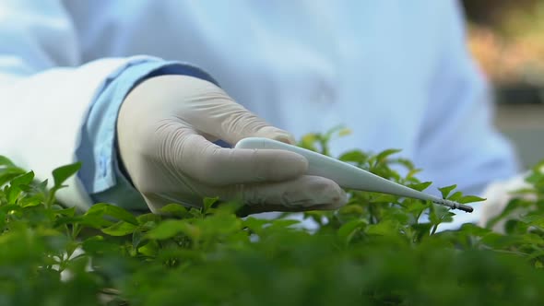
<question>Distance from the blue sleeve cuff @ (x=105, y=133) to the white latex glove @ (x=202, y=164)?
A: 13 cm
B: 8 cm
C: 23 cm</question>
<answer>A</answer>
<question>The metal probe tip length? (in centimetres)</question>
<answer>2 cm</answer>
